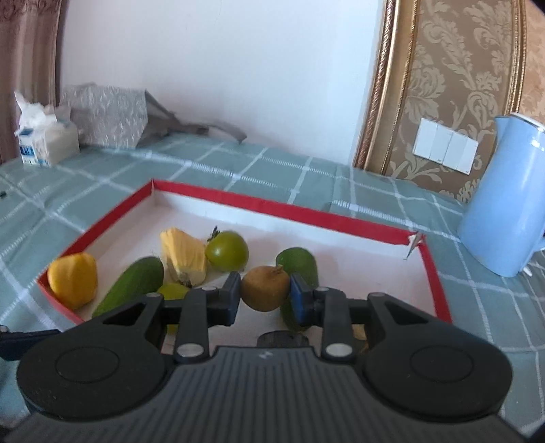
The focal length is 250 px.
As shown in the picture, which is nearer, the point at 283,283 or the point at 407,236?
the point at 283,283

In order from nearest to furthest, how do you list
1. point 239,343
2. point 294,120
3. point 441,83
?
point 239,343, point 441,83, point 294,120

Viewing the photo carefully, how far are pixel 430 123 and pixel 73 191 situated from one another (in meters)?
0.70

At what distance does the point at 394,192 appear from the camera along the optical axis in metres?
0.43

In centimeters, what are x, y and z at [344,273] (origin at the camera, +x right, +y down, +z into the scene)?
(7.7, 5.4, 23.1)

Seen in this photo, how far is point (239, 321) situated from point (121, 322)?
12.2 cm

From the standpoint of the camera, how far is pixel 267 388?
0.148 ft

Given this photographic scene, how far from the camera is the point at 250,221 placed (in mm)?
274

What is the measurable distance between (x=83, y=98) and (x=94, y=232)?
42.3 cm

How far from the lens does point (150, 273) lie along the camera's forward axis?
0.555 feet

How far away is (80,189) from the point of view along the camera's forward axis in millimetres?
305

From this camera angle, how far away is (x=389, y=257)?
25.4 centimetres

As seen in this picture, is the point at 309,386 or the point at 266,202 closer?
the point at 309,386

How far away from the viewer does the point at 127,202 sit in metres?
0.24

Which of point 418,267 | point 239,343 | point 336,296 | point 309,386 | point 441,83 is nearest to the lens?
point 309,386

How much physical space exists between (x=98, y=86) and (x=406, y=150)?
704 millimetres

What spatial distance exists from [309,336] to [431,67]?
1.917ft

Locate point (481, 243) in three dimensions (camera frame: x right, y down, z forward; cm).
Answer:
(32.8, 4.0, 27.6)

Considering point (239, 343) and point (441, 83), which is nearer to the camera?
point (239, 343)

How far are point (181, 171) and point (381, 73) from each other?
0.45m

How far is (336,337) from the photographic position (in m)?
0.06

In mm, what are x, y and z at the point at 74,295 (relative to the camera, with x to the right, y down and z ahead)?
(-140, 58, 142)

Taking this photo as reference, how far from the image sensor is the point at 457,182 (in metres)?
0.50
